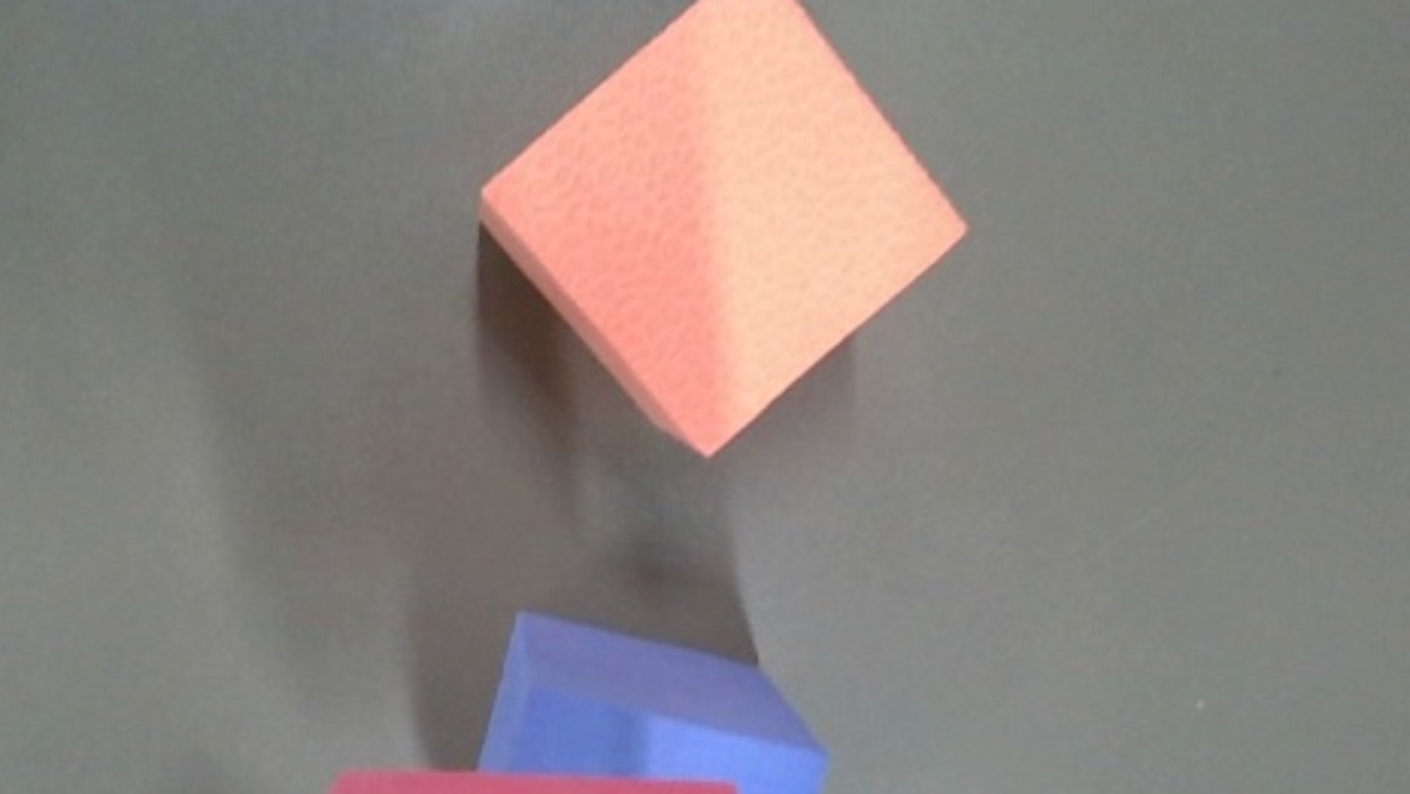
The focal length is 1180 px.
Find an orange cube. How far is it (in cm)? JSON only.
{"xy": [726, 207], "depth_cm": 19.7}
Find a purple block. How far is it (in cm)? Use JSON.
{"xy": [598, 704], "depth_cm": 21.6}
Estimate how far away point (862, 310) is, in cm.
20.3
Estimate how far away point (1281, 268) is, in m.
0.271
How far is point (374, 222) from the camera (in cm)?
25.1
